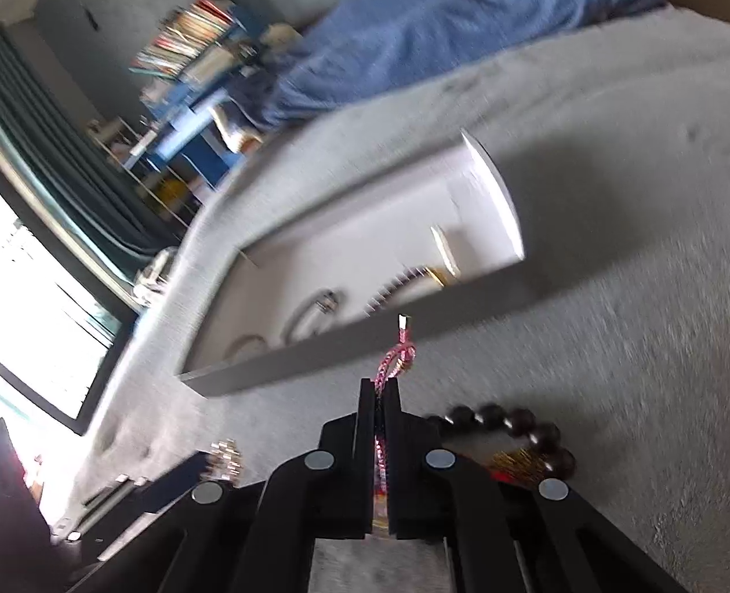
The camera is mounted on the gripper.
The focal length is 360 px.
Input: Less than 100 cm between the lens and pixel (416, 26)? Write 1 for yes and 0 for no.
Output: 1
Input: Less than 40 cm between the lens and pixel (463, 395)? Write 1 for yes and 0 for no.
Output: 1
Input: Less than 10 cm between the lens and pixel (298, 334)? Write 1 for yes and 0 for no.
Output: 0
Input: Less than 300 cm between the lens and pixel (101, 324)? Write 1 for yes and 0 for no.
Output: 1
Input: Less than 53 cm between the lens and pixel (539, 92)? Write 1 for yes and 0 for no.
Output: 1
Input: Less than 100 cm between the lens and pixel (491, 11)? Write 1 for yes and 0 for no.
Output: 1
